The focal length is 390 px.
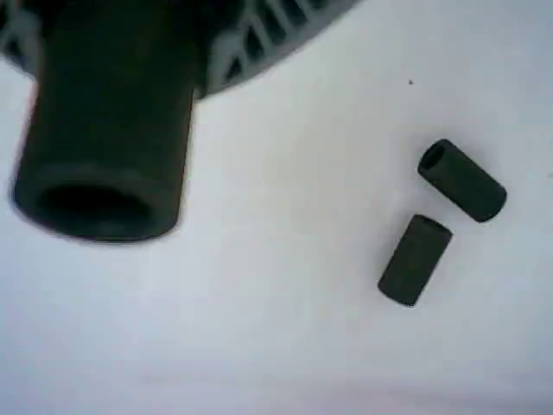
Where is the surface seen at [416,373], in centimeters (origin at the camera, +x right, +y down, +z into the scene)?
(9.9, 12.4, 29.3)

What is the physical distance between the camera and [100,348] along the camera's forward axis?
313 millimetres

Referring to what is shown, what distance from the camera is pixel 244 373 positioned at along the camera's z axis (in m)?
0.30

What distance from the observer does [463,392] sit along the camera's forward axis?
28.7 cm

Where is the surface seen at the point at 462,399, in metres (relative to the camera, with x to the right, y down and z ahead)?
(0.130, 0.140, 0.285)

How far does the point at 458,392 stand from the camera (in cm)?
28.7

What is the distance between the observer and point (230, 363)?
30.3 cm

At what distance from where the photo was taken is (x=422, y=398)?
287mm

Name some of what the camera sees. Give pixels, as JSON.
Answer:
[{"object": "black sleeve", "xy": [108, 130]}]

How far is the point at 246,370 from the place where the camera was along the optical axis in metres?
0.30

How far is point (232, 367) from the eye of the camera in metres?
0.30
